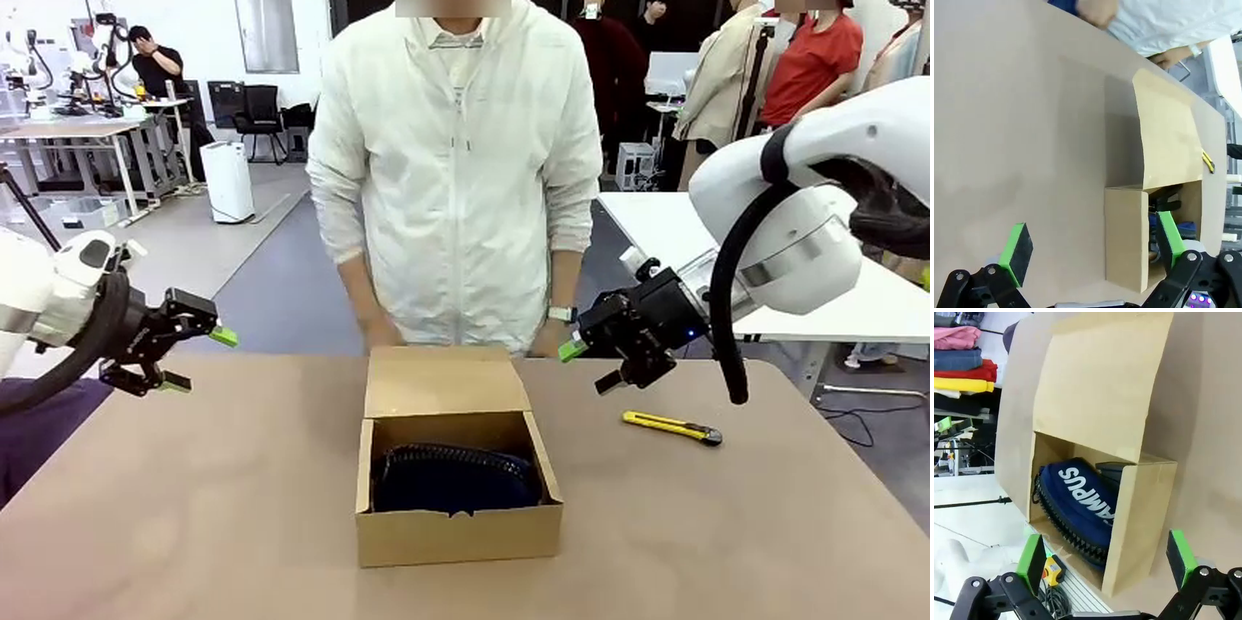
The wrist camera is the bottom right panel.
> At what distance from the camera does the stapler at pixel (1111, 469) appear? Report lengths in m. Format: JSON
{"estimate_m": 0.346}
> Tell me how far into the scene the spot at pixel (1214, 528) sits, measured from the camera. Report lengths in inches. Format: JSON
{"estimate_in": 9.6}
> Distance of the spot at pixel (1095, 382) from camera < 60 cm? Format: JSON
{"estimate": true}
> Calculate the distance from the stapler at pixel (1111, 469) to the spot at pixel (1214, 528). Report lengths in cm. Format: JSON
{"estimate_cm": 17.0}
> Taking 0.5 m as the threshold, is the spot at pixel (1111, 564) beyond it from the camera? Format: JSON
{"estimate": false}
